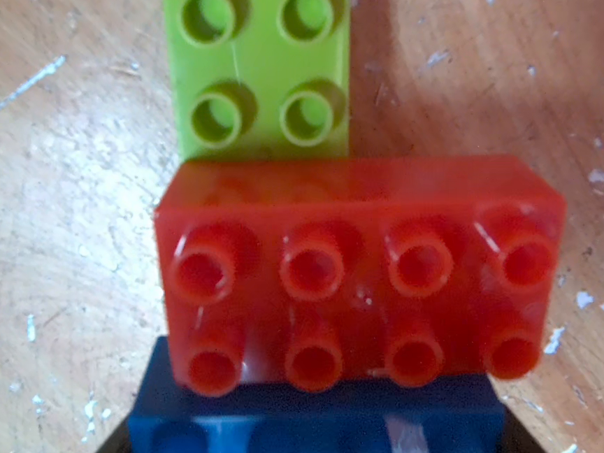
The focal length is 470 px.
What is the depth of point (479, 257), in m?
0.078
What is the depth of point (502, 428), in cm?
7.8
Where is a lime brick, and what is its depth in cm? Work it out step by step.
Pixel: (256, 20)
Edge pixels: (170, 62), (348, 60)
Size in pixels = √((348 - 170)² + (62 - 60)²) = 178 px
Real size ≈ 3.1 cm
Depth = focal length × real size / size in pixels = 470 × 3.1 / 178 = 8.2 cm
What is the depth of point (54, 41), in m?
0.098
